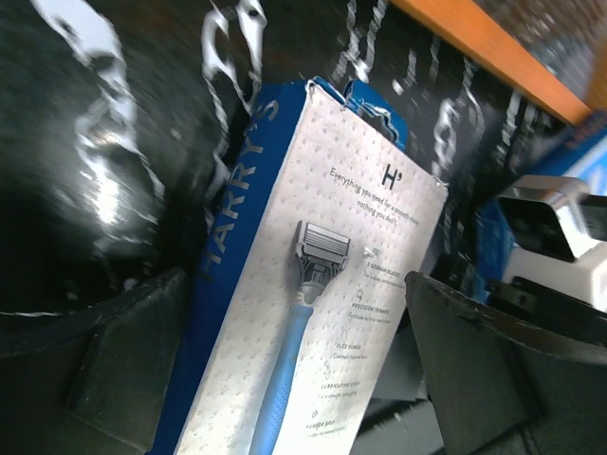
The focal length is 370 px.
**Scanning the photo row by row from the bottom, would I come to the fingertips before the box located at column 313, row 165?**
Yes.

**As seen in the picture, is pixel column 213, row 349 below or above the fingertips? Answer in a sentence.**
Pixel column 213, row 349 appears below the fingertips in the picture.

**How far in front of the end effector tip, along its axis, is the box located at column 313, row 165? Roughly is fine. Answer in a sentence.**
Looking down the gripper's axis, the fingertips are behind the box located at column 313, row 165 by 0.02 m.

